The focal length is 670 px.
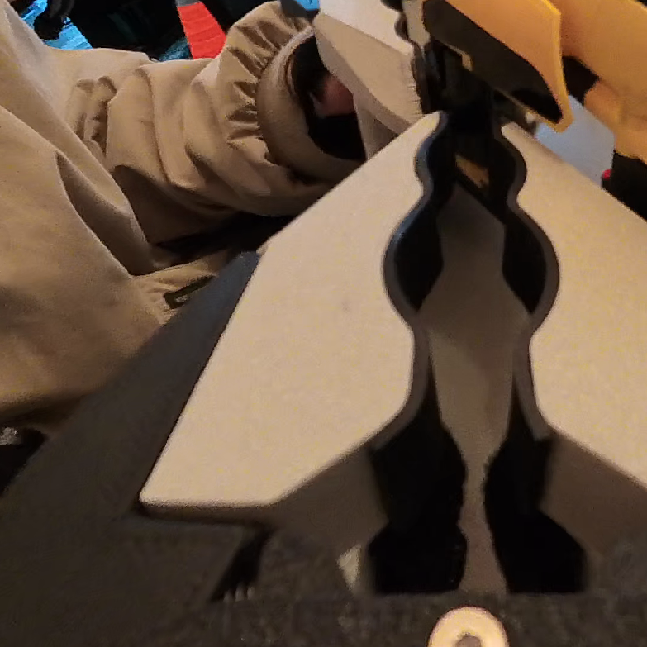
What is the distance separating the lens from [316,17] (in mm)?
186

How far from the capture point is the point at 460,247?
304 mm

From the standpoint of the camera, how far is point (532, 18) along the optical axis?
0.105 meters

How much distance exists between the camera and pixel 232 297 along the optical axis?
0.309ft

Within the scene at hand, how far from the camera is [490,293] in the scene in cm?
27.3

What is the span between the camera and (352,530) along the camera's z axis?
3.02 inches

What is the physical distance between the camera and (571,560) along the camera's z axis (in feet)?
0.629

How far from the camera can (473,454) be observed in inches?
9.18

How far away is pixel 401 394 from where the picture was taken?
7.7 cm
